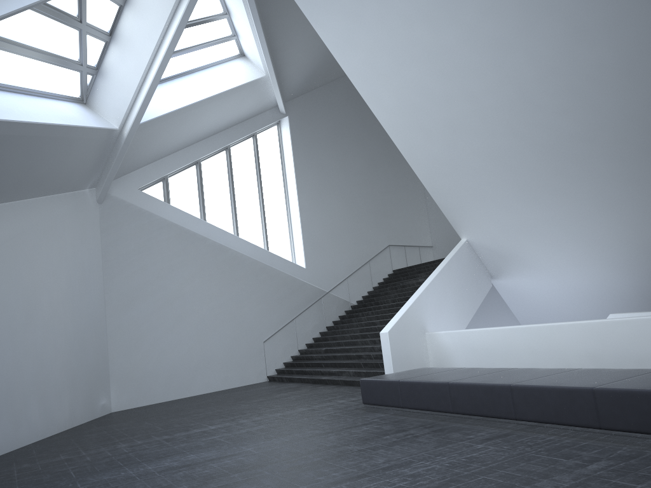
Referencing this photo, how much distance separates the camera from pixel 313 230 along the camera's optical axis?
2129 cm

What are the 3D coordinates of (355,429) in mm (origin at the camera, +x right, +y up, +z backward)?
(449, -2758, -8391)

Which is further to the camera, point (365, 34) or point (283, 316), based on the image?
point (283, 316)

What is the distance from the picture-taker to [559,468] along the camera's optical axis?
527cm

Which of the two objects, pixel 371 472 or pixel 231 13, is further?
pixel 231 13

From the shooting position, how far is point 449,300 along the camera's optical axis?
15781 millimetres

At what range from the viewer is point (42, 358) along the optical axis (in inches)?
458

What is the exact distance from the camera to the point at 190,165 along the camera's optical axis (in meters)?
18.4

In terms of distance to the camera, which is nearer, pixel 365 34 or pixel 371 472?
pixel 371 472

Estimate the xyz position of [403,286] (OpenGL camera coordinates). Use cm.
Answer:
(288, -156, -2084)

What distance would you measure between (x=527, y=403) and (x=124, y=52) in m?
11.3

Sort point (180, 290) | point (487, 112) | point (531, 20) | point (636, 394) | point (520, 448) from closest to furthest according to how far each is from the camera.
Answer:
point (636, 394) < point (520, 448) < point (531, 20) < point (487, 112) < point (180, 290)

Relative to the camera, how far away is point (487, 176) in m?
14.0

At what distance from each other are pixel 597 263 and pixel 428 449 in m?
9.88

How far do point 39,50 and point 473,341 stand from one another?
10826 millimetres

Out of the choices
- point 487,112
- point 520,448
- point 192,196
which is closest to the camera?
point 520,448

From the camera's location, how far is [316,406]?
11267mm

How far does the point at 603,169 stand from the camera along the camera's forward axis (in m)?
11.3

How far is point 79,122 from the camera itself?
478 inches

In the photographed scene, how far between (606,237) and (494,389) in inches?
303

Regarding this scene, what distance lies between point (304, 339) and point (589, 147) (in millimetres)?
11918

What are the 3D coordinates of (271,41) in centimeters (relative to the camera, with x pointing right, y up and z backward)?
(-161, 608, -1692)

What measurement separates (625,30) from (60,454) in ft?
36.5
